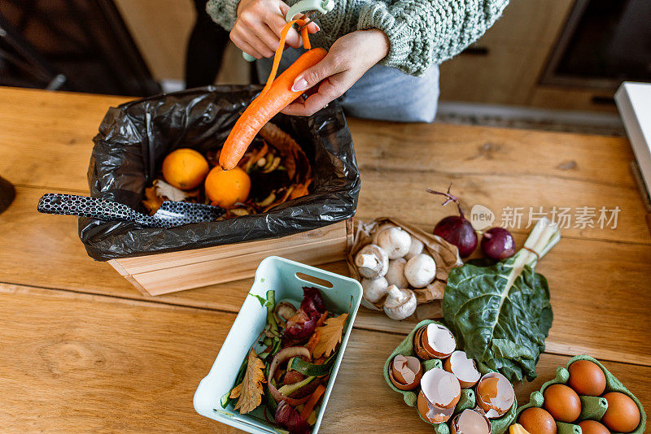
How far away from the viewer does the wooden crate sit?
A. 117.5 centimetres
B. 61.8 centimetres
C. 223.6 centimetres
B

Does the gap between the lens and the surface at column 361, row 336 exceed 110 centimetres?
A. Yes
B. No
B

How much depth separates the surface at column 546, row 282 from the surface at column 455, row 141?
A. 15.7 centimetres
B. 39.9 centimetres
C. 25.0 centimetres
A

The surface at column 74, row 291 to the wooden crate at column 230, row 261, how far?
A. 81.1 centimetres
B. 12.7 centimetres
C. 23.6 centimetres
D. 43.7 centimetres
C

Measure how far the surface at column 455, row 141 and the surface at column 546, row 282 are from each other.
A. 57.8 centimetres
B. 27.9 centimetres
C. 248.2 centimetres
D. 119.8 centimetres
B

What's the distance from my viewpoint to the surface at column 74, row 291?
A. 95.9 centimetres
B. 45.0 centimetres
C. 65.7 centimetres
C

